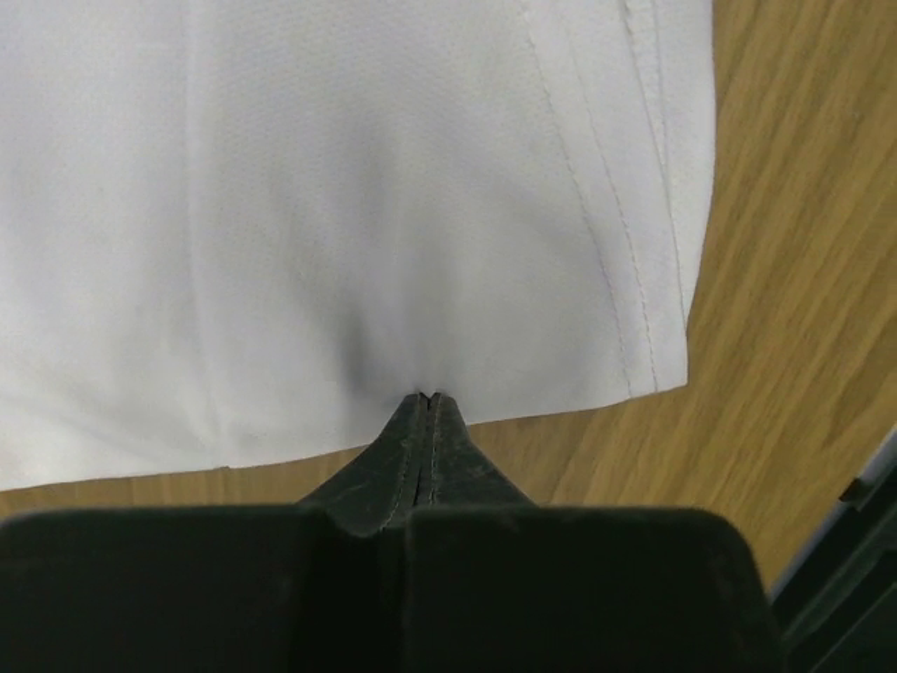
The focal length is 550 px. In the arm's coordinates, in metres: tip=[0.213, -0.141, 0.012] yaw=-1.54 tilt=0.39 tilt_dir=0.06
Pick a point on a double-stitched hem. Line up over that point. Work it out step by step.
Double-stitched hem: pixel (638, 302)
Where the gripper would land: (431, 404)
Error right in the picture ~ 0.052 m
Error up in the picture ~ 0.030 m
Picture right, in the arm's axes = (cos(yaw), sin(yaw)) = (cos(-1.54), sin(-1.54)) = (0.031, -1.000)
Picture up, in the arm's axes = (-sin(yaw), cos(yaw)) = (1.000, 0.031)
Move = error right * picture right + error up * picture up = 0.052 * (0.031, -1.000) + 0.030 * (1.000, 0.031) = (0.032, -0.051) m
New position = tip + move = (0.213, -0.141) + (0.032, -0.051) = (0.245, -0.192) m
Distance to move = sqrt(0.032**2 + (-0.051)**2) = 0.060 m
Lined up already (within 0.02 m)? 0.060 >= 0.02, so no
